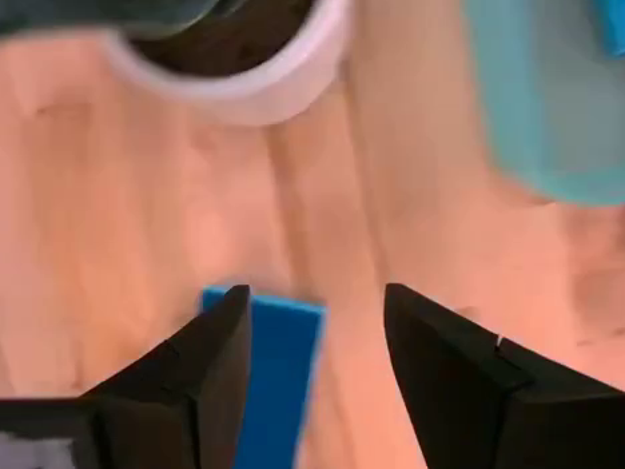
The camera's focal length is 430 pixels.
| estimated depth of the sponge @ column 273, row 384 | 0.223 meters |
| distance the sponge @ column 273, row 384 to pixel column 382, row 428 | 0.065 meters |
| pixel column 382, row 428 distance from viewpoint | 0.236 meters |
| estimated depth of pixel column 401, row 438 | 0.236 meters |
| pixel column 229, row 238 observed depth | 0.231 meters |
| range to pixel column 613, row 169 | 0.214 meters |
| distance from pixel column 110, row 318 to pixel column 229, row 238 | 0.085 meters |
